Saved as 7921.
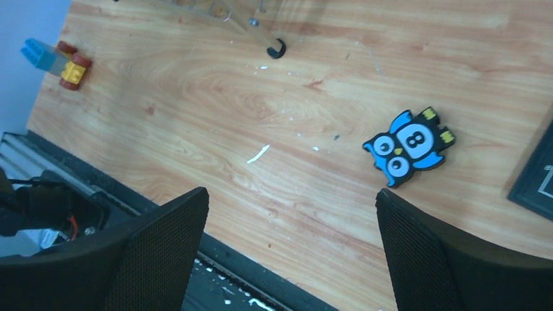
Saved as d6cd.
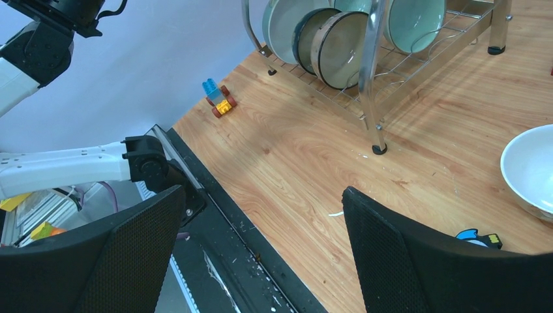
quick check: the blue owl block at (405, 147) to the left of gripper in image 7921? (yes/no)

No

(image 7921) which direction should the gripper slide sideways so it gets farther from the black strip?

right

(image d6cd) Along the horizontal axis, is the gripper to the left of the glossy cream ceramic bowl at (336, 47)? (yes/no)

Yes

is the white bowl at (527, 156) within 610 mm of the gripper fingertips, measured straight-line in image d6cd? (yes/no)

Yes

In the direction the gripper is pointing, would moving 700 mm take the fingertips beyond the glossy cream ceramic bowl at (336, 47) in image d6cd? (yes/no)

Yes

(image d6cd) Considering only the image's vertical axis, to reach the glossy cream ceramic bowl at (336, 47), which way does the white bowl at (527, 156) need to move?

up

